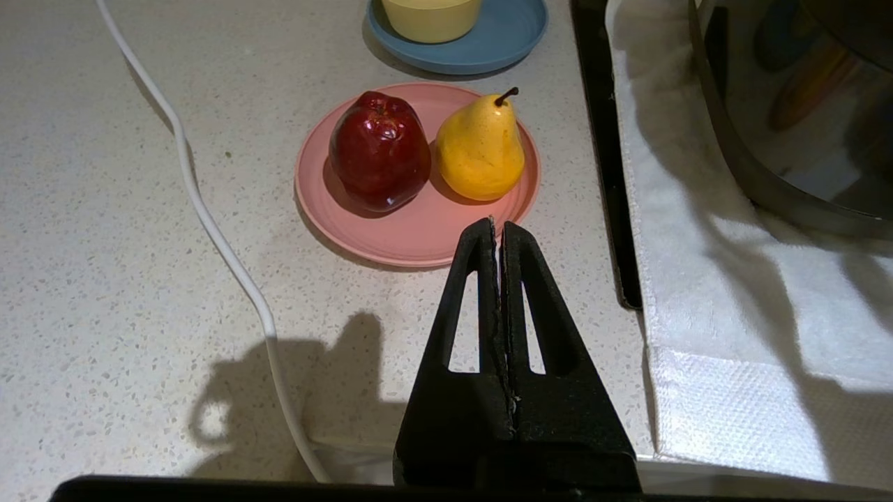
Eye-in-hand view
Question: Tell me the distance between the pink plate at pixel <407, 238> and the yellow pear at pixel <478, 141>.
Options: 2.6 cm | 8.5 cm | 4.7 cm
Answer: 8.5 cm

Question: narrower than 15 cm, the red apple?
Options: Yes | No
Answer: Yes

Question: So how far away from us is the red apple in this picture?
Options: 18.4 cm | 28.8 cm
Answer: 28.8 cm

